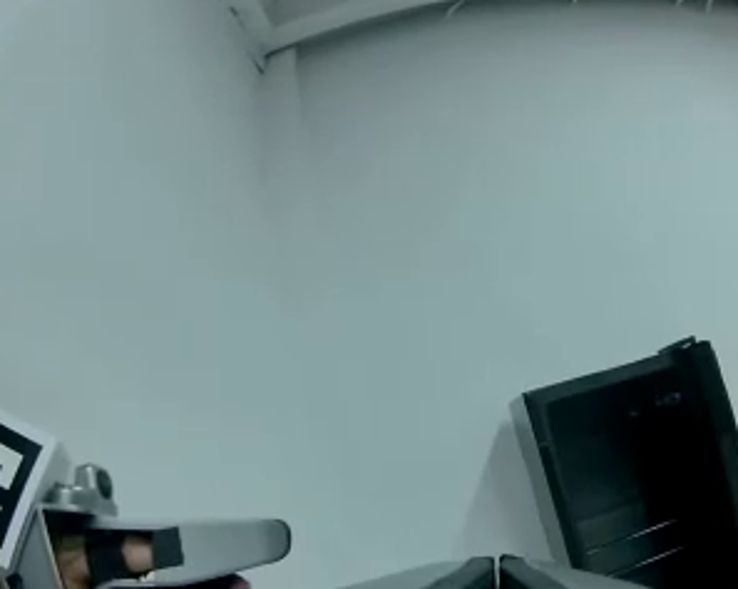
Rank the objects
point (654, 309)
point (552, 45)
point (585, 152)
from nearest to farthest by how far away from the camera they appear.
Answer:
point (654, 309)
point (585, 152)
point (552, 45)

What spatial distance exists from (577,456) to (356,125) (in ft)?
4.51

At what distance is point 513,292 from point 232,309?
78.9 centimetres

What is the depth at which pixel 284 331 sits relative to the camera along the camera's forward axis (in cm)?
122.7

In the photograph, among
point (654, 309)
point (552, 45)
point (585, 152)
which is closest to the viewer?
point (654, 309)

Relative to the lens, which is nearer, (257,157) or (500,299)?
(500,299)

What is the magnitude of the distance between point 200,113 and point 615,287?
4.413 ft

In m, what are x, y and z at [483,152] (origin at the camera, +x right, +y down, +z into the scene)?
(0.369, -0.504, 1.257)

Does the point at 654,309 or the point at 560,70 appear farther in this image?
the point at 560,70

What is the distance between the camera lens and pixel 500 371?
40.59 inches

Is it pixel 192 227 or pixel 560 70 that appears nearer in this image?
pixel 192 227

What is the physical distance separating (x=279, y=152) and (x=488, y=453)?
1285 millimetres

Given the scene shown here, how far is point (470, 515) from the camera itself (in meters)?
0.94

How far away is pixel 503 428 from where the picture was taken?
0.98 metres

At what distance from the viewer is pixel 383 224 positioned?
128.1cm

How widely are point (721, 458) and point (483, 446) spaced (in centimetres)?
65.0

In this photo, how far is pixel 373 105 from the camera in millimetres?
1455

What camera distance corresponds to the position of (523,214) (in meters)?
1.15

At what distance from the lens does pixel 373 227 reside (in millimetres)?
1289

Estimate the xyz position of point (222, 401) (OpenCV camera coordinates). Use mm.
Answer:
(-340, 228, 854)

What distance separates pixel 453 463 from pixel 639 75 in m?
1.64

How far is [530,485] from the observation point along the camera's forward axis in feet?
2.97

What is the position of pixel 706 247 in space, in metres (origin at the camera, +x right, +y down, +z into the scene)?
(1.082, -0.214, 0.919)
